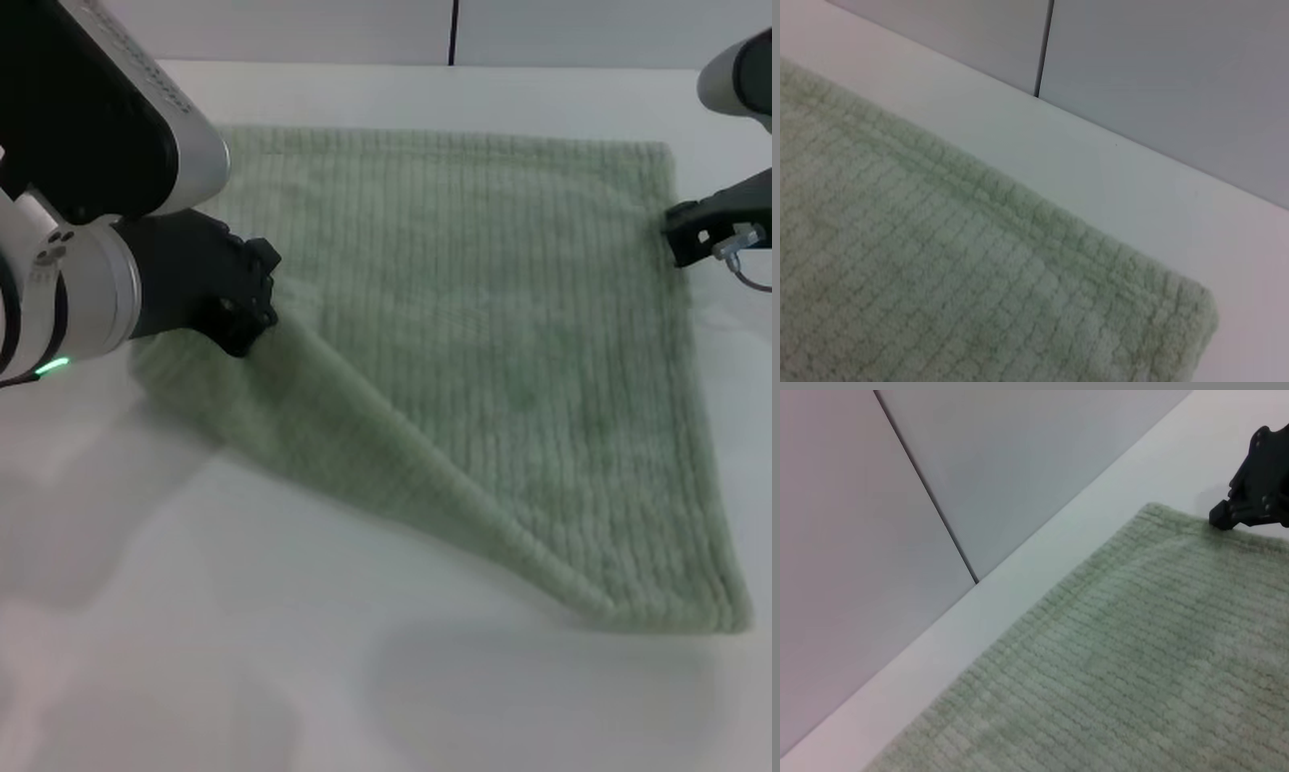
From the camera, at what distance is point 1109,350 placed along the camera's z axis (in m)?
0.199

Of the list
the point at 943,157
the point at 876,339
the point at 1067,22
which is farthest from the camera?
the point at 1067,22

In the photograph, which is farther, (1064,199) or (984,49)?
(984,49)

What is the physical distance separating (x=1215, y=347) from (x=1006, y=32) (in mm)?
218

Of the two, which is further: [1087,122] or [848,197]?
[1087,122]

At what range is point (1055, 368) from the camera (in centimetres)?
19.2

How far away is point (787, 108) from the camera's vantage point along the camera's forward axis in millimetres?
275

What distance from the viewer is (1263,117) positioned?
0.258 m

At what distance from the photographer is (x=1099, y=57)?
0.937 feet

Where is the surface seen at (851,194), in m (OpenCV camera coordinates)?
(-0.094, 0.001, 0.241)

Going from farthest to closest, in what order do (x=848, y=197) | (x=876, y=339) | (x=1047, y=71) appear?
(x=1047, y=71), (x=848, y=197), (x=876, y=339)

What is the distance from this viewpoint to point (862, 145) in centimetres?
26.1

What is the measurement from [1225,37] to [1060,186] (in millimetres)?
114

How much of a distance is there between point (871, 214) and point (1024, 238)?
0.075 meters

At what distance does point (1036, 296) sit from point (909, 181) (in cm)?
9.2

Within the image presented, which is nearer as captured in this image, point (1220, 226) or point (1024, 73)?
point (1220, 226)

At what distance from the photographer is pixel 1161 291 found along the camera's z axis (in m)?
0.218

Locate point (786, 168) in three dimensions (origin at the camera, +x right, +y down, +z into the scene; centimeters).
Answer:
(-12.8, -1.2, 24.7)

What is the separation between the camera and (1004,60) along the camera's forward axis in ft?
1.061

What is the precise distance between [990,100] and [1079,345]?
0.587 ft

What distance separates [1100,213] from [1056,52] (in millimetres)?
107

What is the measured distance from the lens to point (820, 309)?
0.199m

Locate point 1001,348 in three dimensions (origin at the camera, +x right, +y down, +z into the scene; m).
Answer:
(-0.016, 0.063, 0.195)
